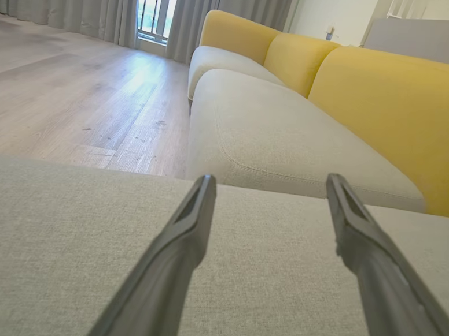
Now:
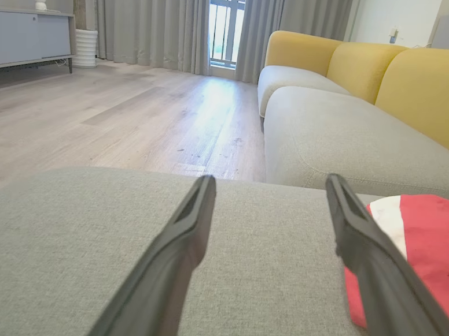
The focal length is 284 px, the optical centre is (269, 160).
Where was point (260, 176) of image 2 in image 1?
[181, 166]
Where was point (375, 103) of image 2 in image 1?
[308, 96]
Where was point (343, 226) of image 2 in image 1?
on the gripper
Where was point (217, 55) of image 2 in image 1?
[146, 27]
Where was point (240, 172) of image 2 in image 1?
[158, 159]
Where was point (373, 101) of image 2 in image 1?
[306, 94]
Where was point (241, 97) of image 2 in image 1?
[170, 76]
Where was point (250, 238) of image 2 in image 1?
[117, 263]
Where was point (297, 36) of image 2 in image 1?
[235, 18]
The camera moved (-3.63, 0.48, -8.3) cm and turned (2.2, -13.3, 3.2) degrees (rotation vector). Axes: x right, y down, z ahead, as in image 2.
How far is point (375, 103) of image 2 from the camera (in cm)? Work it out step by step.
Same point in image 1: (308, 96)
Lens distortion: small
Corrected for the turn = (308, 96) rotated by (-2.2, 13.3, -3.2) degrees = (374, 100)
Shift in y = 100 - 103 = -3 px, too small to triangulate
Depth by eye ≈ 165.8 cm
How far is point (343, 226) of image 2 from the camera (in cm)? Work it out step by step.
Same point in image 1: it moves with the camera, so can't triangulate
Depth by eye ≈ 8.3 cm
